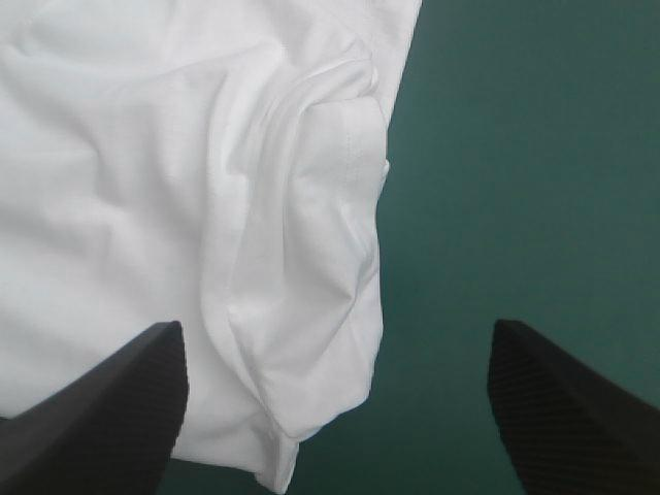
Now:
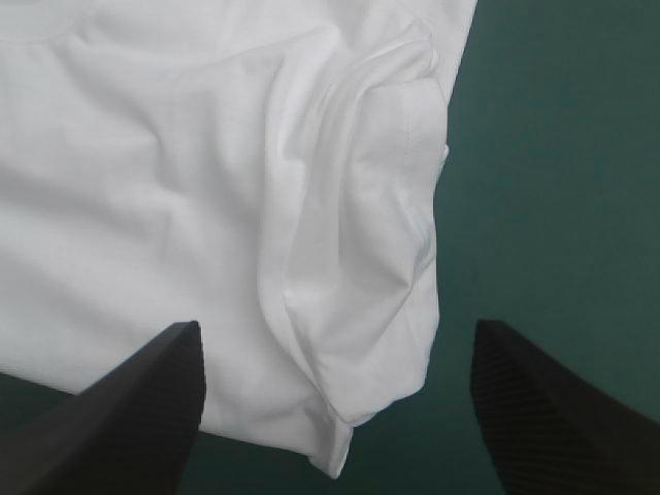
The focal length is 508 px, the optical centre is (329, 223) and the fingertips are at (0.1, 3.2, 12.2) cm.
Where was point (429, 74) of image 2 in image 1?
[369, 92]
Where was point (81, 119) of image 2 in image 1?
[17, 131]
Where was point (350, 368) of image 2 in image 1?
[294, 383]
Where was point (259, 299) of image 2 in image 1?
[202, 315]
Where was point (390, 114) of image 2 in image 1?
[331, 131]
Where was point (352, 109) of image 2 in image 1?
[294, 125]
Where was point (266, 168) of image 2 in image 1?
[209, 183]
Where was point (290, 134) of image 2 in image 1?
[233, 149]
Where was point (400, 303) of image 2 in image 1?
[344, 316]
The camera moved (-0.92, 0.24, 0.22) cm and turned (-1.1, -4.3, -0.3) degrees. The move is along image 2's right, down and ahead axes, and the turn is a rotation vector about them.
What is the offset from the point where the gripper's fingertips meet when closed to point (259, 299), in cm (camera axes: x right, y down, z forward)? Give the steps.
In image 1: (202, 315)
Lens distortion: small
With the camera's turn undone = (202, 315) rotated by (1.1, 4.3, 0.3) degrees = (242, 303)
Shift in x = 242 - 259 = -17 px
Pixels from centre = 242 - 329 = -87 px
Depth = (focal length × move right - pixels from centre × move ahead) / shift = (508 × (-0.92) - (-87) × 0.22) / (-17) = (-467.36 - (-19.14)) / (-17) = -448.22 / (-17) = 26.4 cm
Right of the camera = (x - centre x) × depth / focal length = (259 - 329) × 26.4 / 508 = -3.6 cm
Down from the camera = (y - centre y) × depth / focal length = (299 - 223) × 26.4 / 508 = 3.9 cm
Offset = (right, down, depth) - fingertips = (-3.6, 3.9, 26.4) - (0.1, 3.2, 12.2) = (-3.7, 0.7, 14.2) cm
Between the fingers? no
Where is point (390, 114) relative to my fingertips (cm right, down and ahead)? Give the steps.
In image 1: (331, 131)
Lens distortion: small
With the camera's turn undone = (331, 131) rotated by (1.1, 4.3, 0.3) degrees = (370, 121)
Shift in x = 370 - 390 = -20 px
Pixels from centre = 370 - 329 = 41 px
Depth = (focal length × move right - pixels from centre × move ahead) / shift = (508 × (-0.92) - 41 × 0.22) / (-20) = (-467.36 - 9.02) / (-20) = -476.38 / (-20) = 23.8 cm
Right of the camera = (x - centre x) × depth / focal length = (390 - 329) × 23.8 / 508 = 2.9 cm
Down from the camera = (y - centre y) × depth / focal length = (114 - 223) × 23.8 / 508 = -5.1 cm
Offset = (right, down, depth) - fingertips = (2.9, -5.1, 23.8) - (0.1, 3.2, 12.2) = (2.8, -8.3, 11.6) cm
Between the fingers? no
